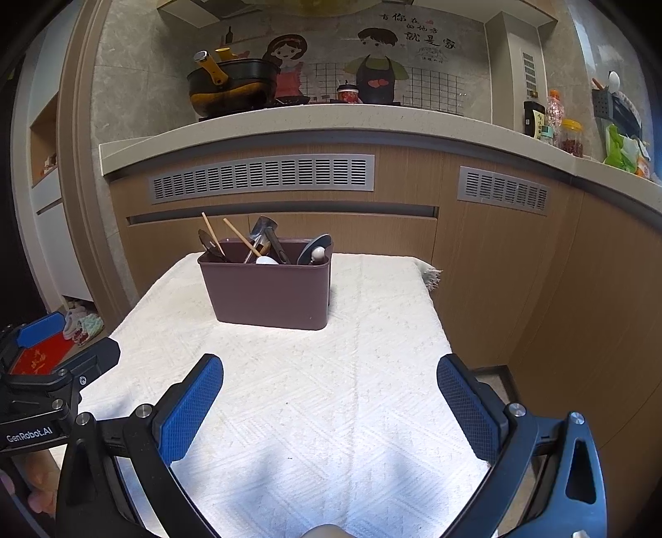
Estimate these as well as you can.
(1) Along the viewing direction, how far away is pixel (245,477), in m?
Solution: It's 0.174m away.
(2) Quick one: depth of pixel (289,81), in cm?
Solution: About 83.0cm from the camera.
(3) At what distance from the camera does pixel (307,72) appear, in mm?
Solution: I'd say 805mm.
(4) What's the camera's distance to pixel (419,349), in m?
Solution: The camera is 0.322m from pixel (419,349).
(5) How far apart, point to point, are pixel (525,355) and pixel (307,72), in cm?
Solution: 137.7cm
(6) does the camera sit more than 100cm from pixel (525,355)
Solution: no
